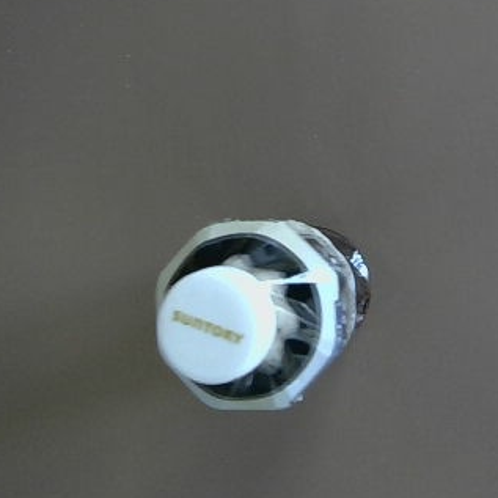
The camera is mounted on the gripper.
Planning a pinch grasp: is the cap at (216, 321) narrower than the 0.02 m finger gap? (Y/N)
N.
